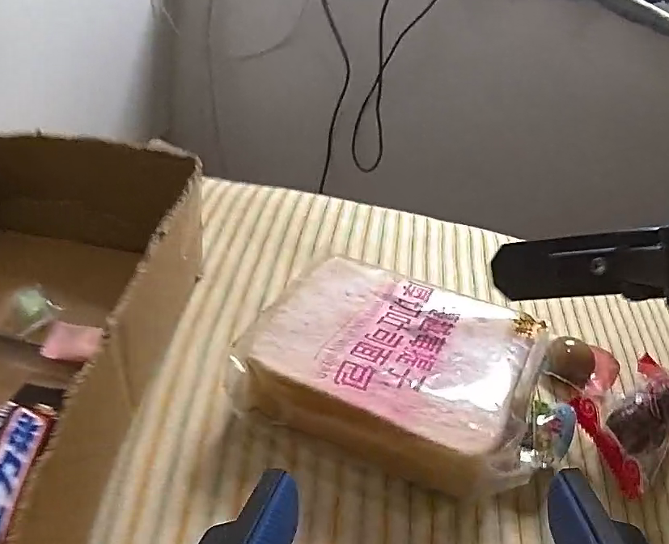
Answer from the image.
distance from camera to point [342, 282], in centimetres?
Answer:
Its depth is about 22.0 cm.
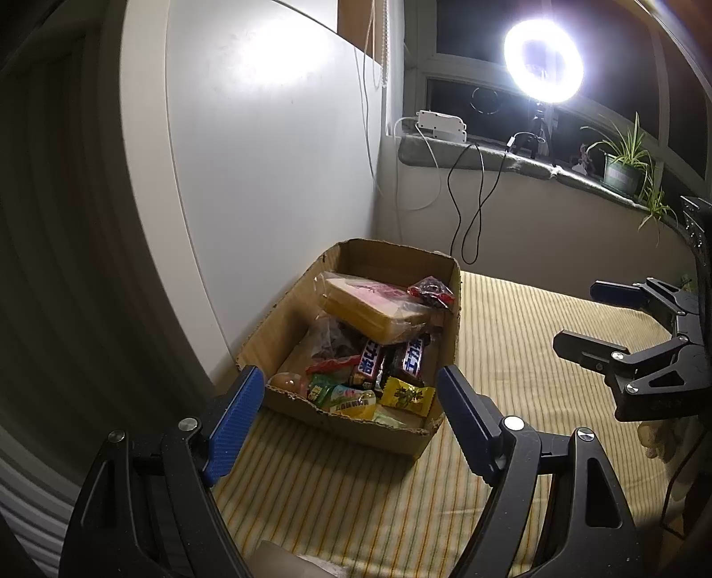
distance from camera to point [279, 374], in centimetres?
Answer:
Its depth is about 25.2 cm.
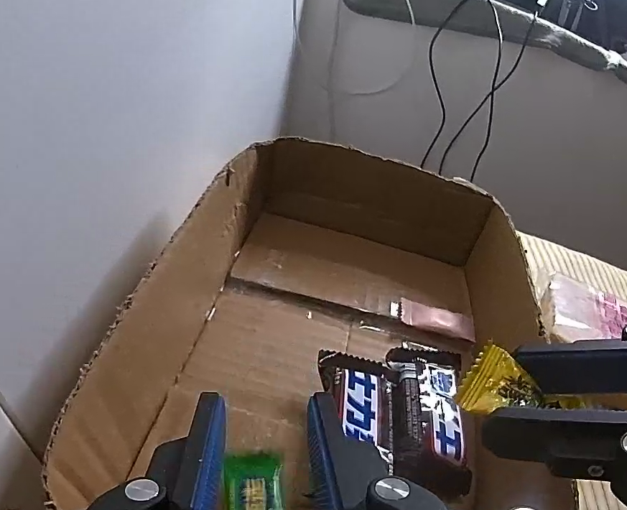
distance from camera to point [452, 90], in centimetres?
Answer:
Its depth is about 61.2 cm.
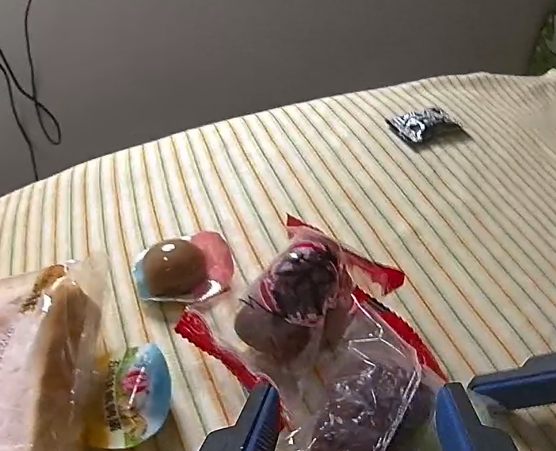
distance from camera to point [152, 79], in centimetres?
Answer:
Its depth is about 52.6 cm.
